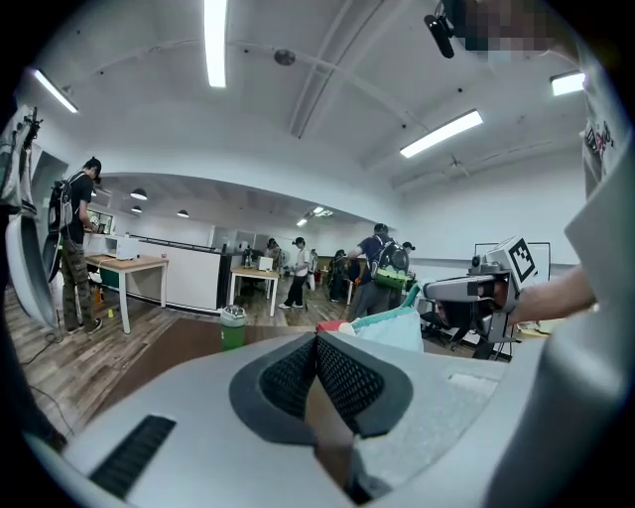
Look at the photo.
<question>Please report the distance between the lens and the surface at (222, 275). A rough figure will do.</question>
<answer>About 2.18m</answer>
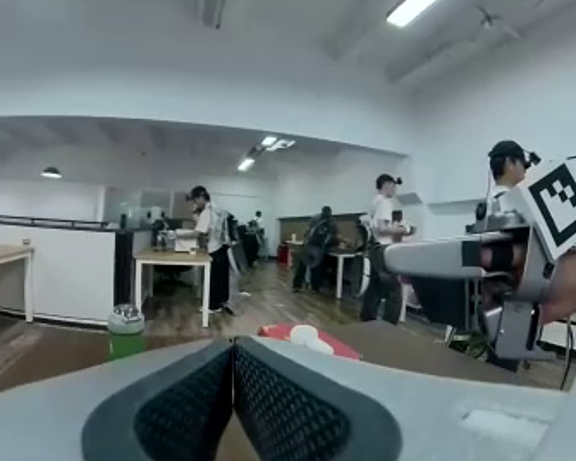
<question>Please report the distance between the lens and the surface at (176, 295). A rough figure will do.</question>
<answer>About 3.71m</answer>
